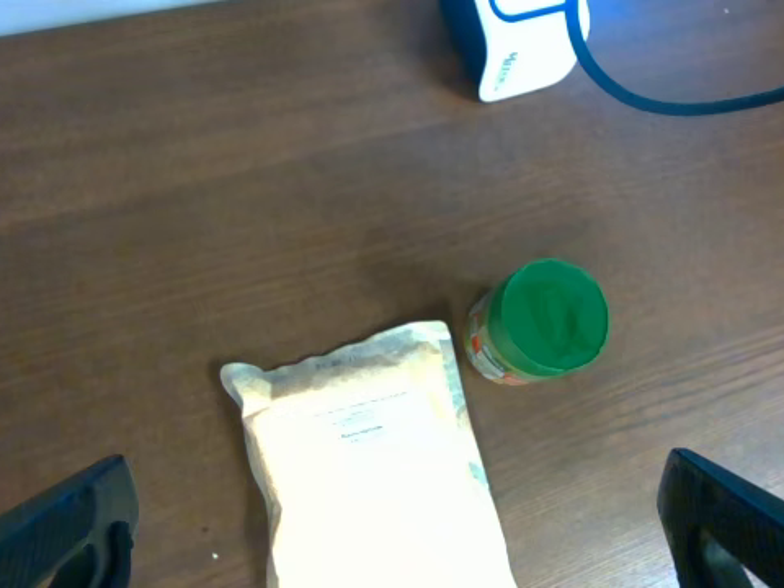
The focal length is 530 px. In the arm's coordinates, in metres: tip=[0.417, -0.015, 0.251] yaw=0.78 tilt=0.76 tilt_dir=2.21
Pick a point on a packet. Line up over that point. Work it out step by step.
Packet: pixel (361, 441)
Where the gripper would land: (346, 463)
Gap right in the image ≈ 0.008 m
Gap up in the image ≈ 0.013 m
Image right, in the arm's axes = (cos(yaw), sin(yaw)) = (cos(0.78), sin(0.78)) = (0.711, 0.703)
Image up, in the arm's axes = (-sin(yaw), cos(yaw)) = (-0.703, 0.711)
Move = gap right · image right + gap up · image up = 0.008 · (0.711, 0.703) + 0.013 · (-0.703, 0.711) = (-0.003, 0.015) m
New position = tip + move = (0.417, -0.015) + (-0.003, 0.015) = (0.414, 0.000) m
Length of the move = √((-0.003)² + 0.015²) = 0.015 m
Lined up before the move (within 0.02 m)? 0.015 < 0.02, so yes
